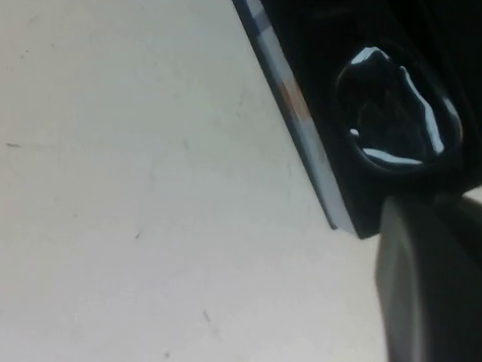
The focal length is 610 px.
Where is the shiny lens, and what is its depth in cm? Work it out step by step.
Position in the image: (399, 113)
Edge pixels: (353, 56), (432, 163)
Size in the image = √((432 - 353)² + (163 - 56)²) = 133 px
Physical size ≈ 5.2 cm
Distance from the camera = focal length × physical size / size in the image = 610 × 5.2 / 133 = 23.8 cm
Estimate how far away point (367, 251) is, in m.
0.278
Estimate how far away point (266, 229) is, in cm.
27.6
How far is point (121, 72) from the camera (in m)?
0.273
